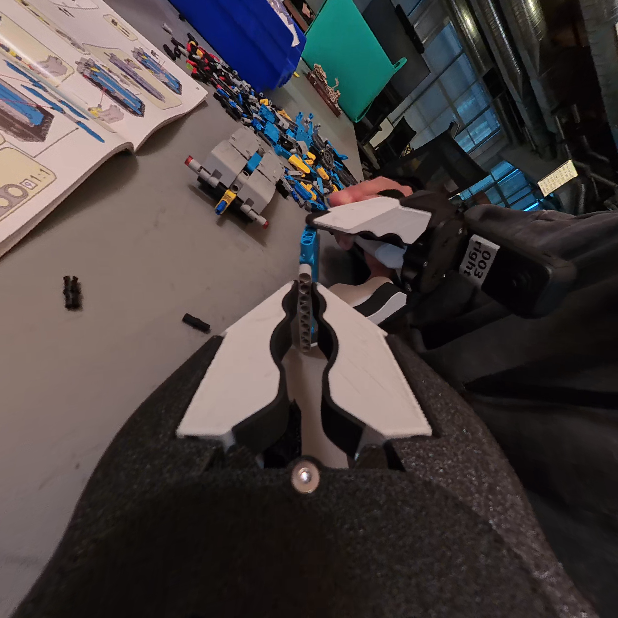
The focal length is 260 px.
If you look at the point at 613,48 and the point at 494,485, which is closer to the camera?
the point at 494,485

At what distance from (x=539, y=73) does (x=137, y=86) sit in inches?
239.02

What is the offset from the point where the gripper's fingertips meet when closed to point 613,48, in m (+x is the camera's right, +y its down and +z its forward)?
(2.928, -2.498, 2.344)

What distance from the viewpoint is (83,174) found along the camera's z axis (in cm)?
14.2

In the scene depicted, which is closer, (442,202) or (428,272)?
(442,202)

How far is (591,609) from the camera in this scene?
0.600 feet

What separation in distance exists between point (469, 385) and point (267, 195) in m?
0.32

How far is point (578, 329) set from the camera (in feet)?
0.88

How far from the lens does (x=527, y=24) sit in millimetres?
3568

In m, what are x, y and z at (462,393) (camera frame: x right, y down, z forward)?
(0.193, 0.107, 0.328)

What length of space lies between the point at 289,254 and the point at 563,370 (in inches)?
11.99

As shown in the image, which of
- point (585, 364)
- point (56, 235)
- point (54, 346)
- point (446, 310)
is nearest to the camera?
point (54, 346)

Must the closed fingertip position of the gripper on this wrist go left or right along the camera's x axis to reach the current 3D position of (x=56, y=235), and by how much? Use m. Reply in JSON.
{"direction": "left", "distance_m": 0.128}

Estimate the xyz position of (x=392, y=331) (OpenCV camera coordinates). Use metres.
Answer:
(0.104, 0.028, 0.322)

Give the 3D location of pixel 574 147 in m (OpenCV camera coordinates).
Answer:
(4.308, -2.615, 4.209)

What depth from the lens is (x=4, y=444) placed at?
8.9 cm

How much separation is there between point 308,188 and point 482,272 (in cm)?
27.5

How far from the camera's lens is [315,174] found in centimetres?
42.3

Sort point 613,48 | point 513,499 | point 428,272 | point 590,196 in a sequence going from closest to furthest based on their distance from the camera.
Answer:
point 513,499
point 428,272
point 613,48
point 590,196

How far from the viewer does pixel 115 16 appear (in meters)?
0.26

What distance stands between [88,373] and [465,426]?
145 mm

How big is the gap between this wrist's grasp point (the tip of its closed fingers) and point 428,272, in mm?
128

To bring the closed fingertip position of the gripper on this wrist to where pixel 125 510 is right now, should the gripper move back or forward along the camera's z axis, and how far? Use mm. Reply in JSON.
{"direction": "back", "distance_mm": 103}

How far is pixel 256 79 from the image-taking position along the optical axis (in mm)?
439

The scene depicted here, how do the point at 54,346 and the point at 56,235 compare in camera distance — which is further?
the point at 56,235

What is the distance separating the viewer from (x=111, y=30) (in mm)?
246

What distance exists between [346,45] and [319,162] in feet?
3.42
